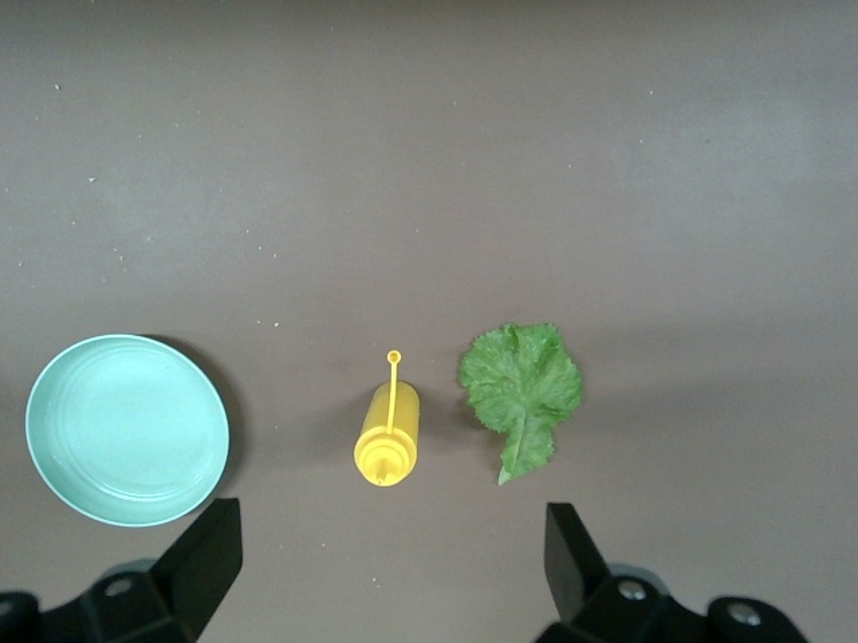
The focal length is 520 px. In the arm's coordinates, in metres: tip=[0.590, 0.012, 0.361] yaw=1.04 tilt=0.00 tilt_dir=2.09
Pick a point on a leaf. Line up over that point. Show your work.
Leaf: pixel (519, 375)
Spot straight below the gripper: (417, 342)
Error right in the picture ≈ 0.102 m
Error up in the picture ≈ -0.034 m
Picture right, in the arm's axes = (cos(yaw), sin(yaw)) = (cos(1.04), sin(1.04)) = (0.506, 0.862)
Picture up, in the arm's axes = (-sin(yaw), cos(yaw)) = (-0.862, 0.506)
Move = error right × picture right + error up × picture up = 0.102 × (0.506, 0.862) + (-0.034) × (-0.862, 0.506) = (0.081, 0.071) m
Target = tip + move = (0.590, 0.012) + (0.081, 0.071) = (0.671, 0.083) m
Distance to move = √(0.081² + 0.071²) = 0.108 m
Already lined up (within 0.02 m)? 0.108 ≥ 0.02, so no
